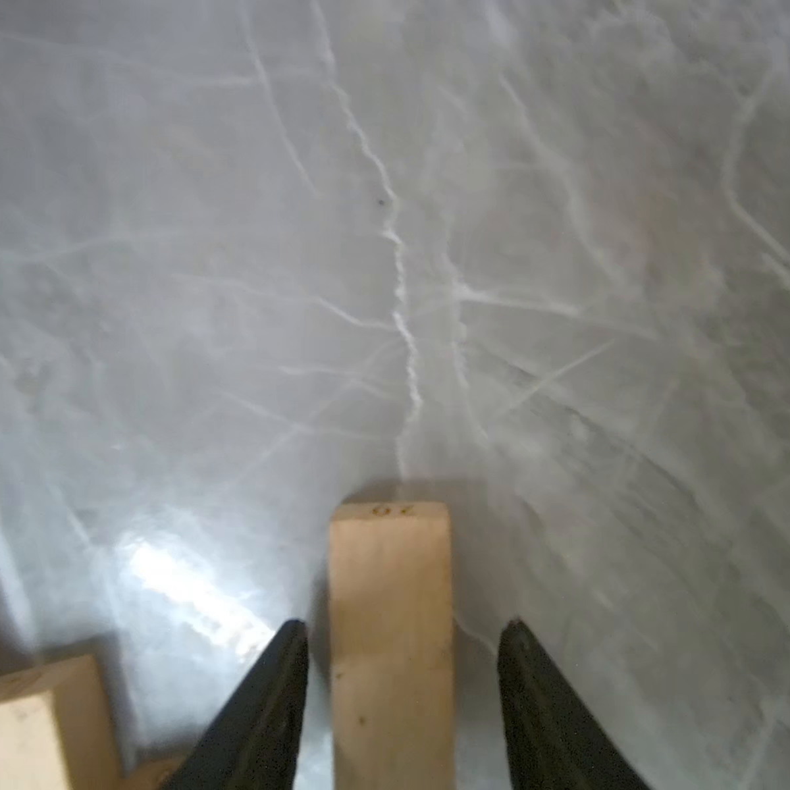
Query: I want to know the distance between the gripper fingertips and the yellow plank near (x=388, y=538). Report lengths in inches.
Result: 1.0
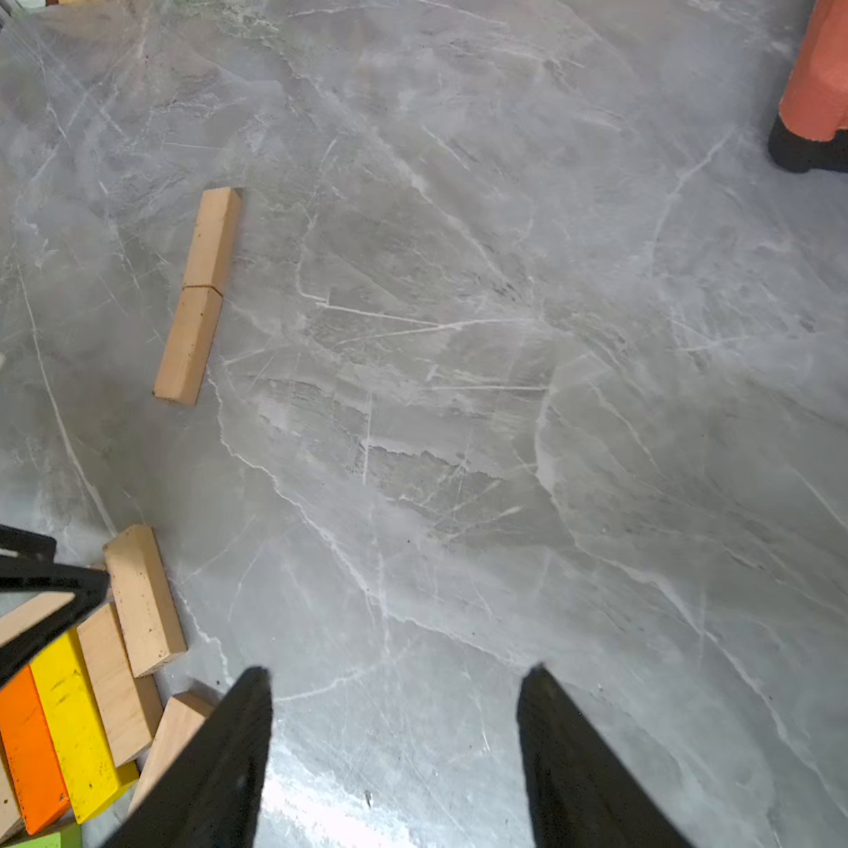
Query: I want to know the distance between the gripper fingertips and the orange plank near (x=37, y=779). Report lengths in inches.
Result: 11.1
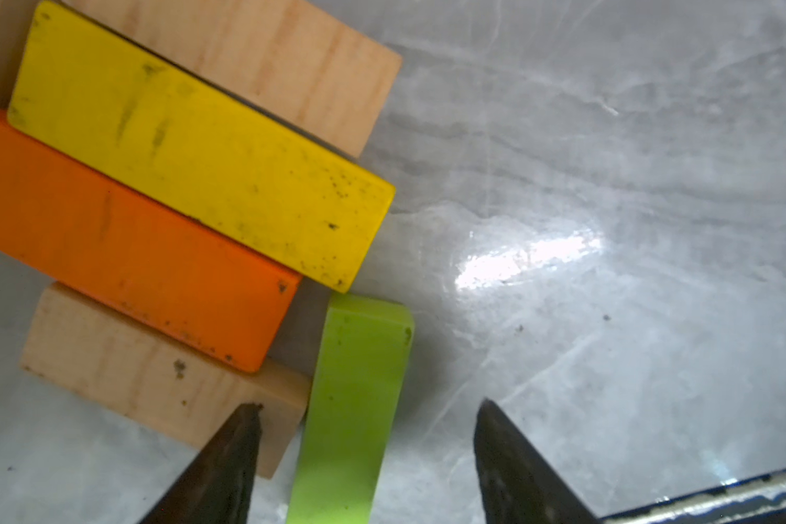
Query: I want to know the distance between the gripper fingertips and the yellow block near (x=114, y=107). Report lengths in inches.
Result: 3.8
